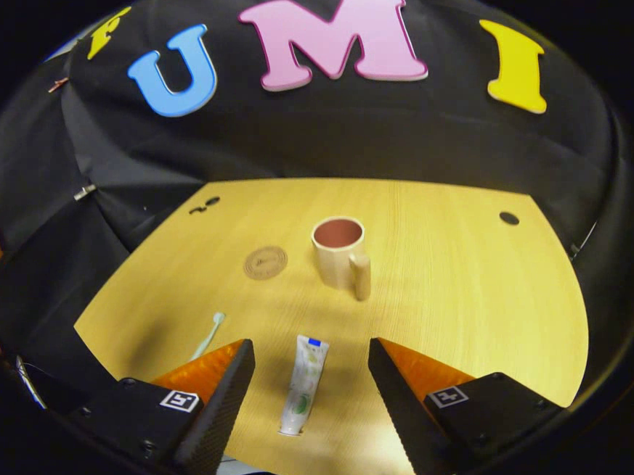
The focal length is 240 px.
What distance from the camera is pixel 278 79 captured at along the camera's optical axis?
0.408m

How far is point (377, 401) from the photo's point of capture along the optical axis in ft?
0.695

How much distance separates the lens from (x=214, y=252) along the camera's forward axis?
50.6 centimetres

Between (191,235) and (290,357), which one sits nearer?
(290,357)

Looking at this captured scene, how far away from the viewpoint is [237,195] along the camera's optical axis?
725 millimetres

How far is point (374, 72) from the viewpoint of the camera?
36.3cm

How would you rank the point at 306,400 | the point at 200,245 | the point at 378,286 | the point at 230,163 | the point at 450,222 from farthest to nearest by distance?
the point at 230,163
the point at 200,245
the point at 450,222
the point at 378,286
the point at 306,400

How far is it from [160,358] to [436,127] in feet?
2.558

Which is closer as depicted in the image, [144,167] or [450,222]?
[450,222]

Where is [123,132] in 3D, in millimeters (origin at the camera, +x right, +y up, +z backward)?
(-727, 461, -560)

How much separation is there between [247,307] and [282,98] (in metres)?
0.521

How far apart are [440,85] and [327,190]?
442mm

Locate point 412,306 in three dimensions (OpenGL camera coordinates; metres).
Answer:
(0.146, -0.117, -0.317)

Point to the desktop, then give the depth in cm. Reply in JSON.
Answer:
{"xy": [459, 291], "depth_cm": 31.7}

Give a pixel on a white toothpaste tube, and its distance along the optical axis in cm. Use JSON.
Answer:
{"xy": [303, 385], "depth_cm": 23.2}

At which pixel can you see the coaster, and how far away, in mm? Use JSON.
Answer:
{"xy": [265, 262], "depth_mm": 449}

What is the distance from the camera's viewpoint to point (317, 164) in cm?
63.8

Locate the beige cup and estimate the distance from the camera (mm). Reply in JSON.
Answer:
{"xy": [340, 254], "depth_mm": 319}

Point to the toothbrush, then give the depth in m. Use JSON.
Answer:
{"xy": [205, 343], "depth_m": 0.308}

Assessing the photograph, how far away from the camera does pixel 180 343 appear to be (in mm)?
311

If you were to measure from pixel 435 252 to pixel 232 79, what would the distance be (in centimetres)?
63.3

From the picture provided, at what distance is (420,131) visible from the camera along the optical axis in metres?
0.462
